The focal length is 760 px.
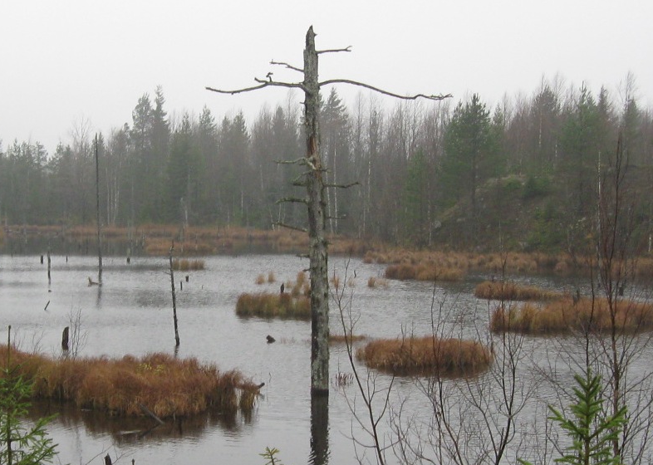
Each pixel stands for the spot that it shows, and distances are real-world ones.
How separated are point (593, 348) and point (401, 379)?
4459 mm

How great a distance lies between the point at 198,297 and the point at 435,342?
27859mm

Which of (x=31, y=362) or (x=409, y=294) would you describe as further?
(x=409, y=294)

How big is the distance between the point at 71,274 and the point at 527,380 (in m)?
33.3

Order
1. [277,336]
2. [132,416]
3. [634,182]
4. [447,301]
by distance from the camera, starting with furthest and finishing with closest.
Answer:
[634,182] → [447,301] → [277,336] → [132,416]

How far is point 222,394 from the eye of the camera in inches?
654

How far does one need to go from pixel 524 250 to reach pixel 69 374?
47026 millimetres

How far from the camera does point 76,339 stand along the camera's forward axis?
60.1 feet

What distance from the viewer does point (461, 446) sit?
1286 centimetres

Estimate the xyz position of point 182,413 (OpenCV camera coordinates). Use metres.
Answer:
(-3.09, 3.88, 15.75)

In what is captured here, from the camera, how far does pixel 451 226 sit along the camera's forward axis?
218 feet

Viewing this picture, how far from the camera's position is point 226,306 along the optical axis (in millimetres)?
32670

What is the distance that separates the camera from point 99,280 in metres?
39.0

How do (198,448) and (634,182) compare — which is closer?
(198,448)

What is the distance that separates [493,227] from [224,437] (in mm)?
52164

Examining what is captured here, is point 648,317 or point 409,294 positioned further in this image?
point 409,294

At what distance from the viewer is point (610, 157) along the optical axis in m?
41.0

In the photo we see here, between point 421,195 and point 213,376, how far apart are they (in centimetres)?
5126

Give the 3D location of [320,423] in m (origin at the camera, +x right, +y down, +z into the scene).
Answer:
(-0.14, 3.31, 13.09)

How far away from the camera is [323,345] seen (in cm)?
1305

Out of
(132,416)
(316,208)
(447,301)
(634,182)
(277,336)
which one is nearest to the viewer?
(316,208)

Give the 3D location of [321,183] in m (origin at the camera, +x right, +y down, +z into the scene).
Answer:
(-0.13, -0.79, 12.46)

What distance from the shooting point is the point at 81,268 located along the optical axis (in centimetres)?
4892
